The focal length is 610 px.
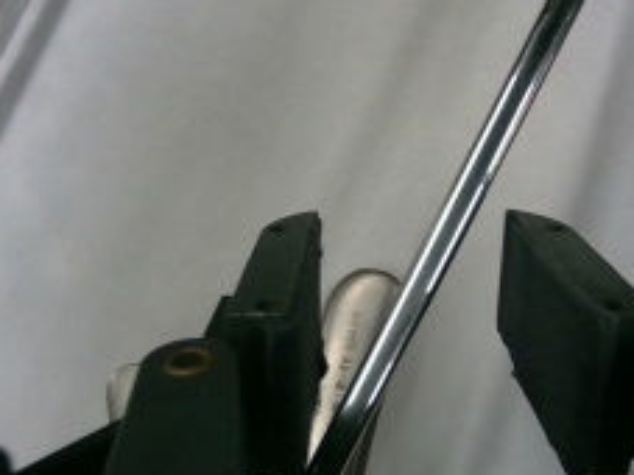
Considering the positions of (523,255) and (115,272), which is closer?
(523,255)

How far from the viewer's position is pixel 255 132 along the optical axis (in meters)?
0.17

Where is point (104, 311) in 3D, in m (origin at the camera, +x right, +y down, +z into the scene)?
(-0.054, 0.019, 0.159)

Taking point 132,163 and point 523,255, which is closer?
point 523,255

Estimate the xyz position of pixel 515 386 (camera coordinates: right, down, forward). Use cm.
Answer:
(4.5, 3.4, 13.5)

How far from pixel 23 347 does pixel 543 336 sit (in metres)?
0.13

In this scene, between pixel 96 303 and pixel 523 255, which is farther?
pixel 96 303

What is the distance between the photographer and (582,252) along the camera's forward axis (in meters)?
0.08

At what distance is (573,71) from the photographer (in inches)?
6.00

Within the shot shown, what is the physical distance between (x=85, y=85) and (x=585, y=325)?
0.512 ft

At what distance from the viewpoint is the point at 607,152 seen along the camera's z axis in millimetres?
145

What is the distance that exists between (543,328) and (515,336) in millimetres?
11

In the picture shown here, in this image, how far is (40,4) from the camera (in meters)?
0.19

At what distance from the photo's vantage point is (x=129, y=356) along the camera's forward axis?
15.5 centimetres

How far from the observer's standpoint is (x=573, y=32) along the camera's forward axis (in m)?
0.15

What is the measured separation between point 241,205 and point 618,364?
0.11 m

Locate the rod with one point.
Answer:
(498, 127)

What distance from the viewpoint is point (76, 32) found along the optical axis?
7.26 inches
